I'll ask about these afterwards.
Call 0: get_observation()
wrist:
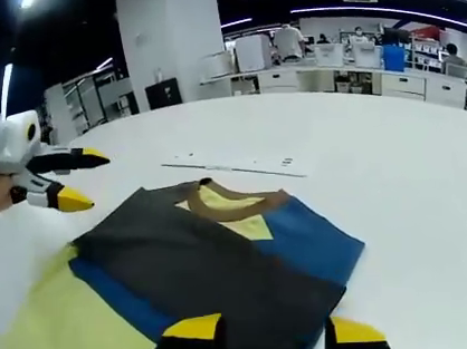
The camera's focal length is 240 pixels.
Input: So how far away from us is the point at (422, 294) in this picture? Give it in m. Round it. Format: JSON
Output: {"answer_m": 0.12}
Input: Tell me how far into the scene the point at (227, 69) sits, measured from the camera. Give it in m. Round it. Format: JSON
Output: {"answer_m": 2.44}
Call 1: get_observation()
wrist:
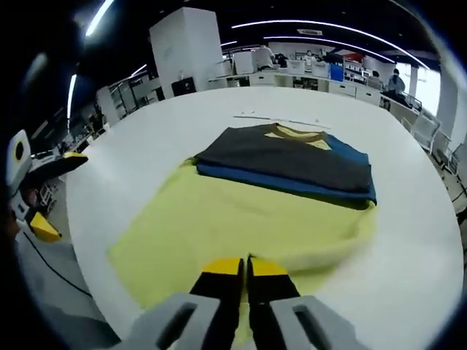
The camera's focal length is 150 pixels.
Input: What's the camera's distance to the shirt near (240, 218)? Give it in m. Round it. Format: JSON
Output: {"answer_m": 0.19}
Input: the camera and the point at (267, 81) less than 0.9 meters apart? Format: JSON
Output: {"answer": false}
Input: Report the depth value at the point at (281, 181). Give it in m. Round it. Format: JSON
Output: {"answer_m": 0.22}
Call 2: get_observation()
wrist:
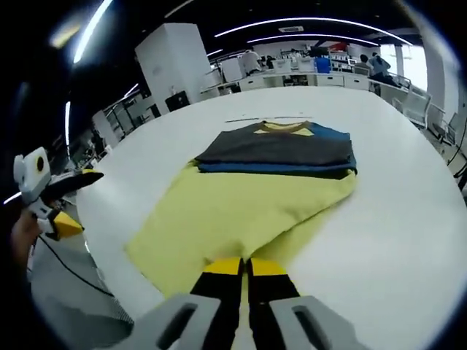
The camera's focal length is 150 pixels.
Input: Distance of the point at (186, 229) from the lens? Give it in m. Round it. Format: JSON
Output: {"answer_m": 0.21}
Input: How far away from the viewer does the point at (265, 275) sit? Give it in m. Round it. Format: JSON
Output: {"answer_m": 0.08}
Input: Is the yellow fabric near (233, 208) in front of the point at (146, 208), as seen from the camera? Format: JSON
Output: {"answer": true}
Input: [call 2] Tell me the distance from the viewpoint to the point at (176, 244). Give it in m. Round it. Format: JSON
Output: {"answer_m": 0.19}
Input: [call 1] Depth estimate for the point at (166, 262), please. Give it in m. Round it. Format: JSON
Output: {"answer_m": 0.15}
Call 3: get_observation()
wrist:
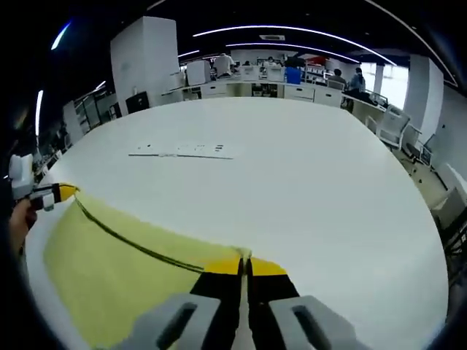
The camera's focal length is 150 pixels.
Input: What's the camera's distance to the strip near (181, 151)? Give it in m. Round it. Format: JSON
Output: {"answer_m": 0.30}
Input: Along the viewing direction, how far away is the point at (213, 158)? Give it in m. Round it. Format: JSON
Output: {"answer_m": 0.27}
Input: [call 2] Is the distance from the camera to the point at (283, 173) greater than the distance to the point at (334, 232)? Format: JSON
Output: {"answer": true}
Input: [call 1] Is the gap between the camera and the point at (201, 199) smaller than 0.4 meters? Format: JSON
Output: {"answer": true}
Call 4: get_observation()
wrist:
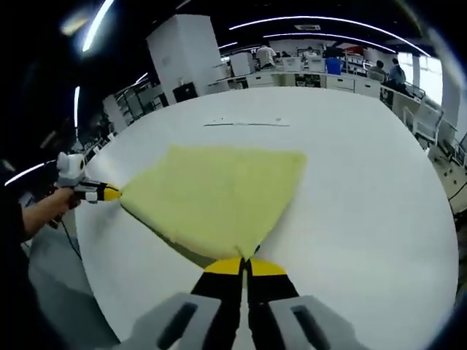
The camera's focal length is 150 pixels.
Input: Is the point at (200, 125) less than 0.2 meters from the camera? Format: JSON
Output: {"answer": false}
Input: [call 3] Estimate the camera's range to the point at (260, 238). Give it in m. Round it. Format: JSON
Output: {"answer_m": 0.15}
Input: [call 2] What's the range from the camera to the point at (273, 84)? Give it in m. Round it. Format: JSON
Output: {"answer_m": 2.24}
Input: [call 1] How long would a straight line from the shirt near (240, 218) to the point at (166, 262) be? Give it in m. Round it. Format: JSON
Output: {"answer_m": 0.11}
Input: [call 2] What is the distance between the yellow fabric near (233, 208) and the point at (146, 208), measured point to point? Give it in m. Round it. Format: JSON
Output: {"answer_m": 0.19}
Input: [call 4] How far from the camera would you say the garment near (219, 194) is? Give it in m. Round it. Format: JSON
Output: {"answer_m": 0.22}
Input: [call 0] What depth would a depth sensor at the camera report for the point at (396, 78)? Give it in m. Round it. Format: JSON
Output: {"answer_m": 1.52}
